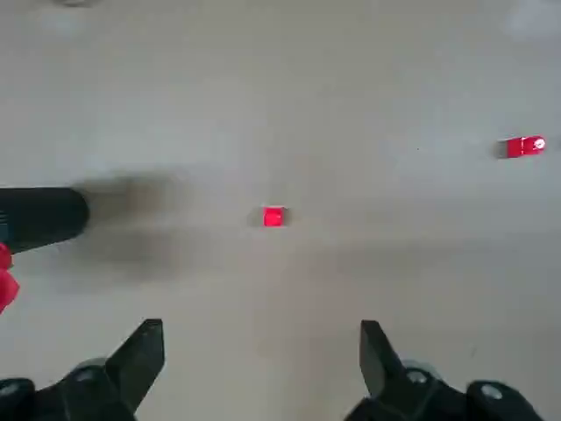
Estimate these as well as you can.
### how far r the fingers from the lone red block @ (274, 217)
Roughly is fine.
My estimate: 0.43 meters.

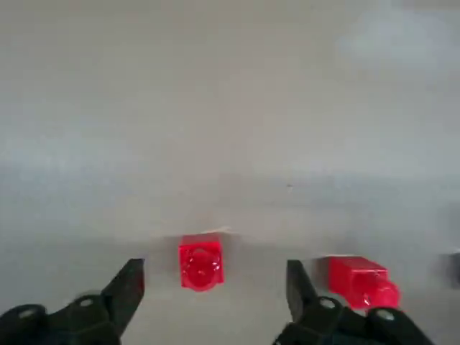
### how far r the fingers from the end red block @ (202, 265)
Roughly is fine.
My estimate: 0.04 meters.

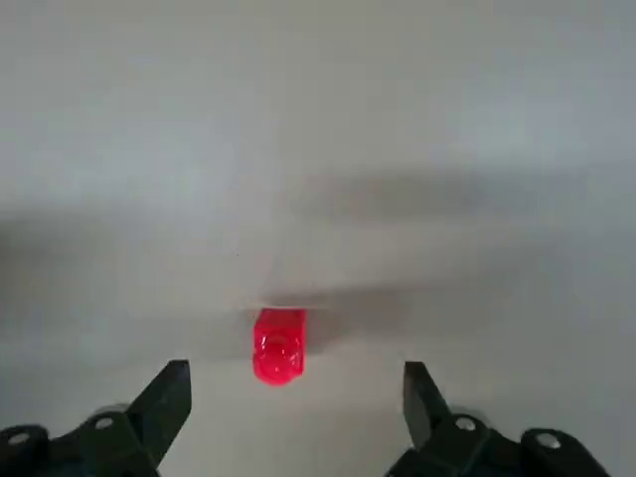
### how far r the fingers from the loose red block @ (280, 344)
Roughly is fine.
My estimate: 0.07 meters.

